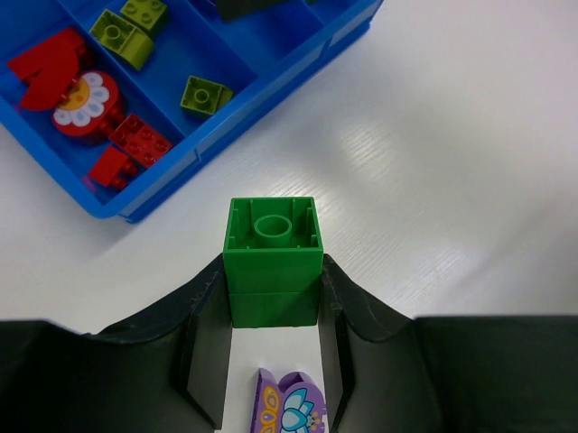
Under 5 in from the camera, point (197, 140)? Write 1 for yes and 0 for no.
0

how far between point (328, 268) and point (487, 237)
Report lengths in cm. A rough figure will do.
34 cm

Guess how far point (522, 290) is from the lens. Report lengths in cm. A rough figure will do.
39 cm

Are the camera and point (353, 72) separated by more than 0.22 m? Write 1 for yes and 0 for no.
1

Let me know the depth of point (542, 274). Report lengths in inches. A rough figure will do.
16 in

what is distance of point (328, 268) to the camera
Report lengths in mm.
122 mm

